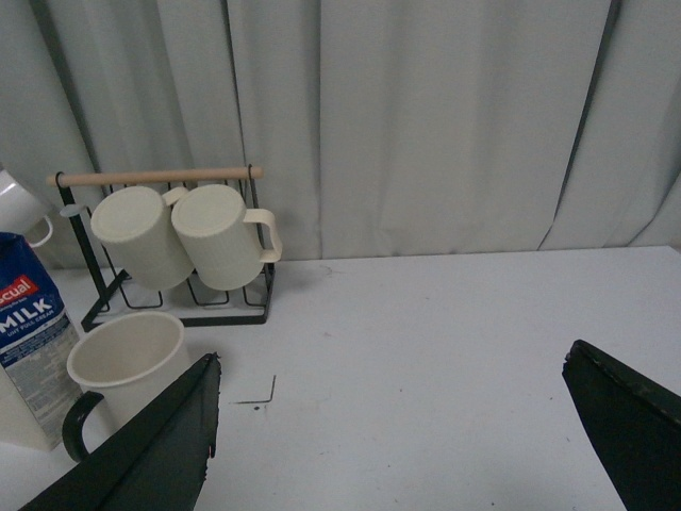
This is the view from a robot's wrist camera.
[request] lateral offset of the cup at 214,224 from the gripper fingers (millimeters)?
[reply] Left: 135 millimeters.
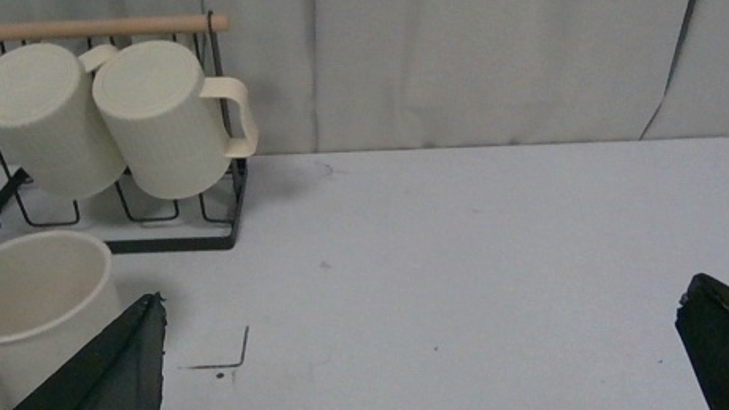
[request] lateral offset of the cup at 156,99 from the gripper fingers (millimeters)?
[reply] Left: 135 millimeters.
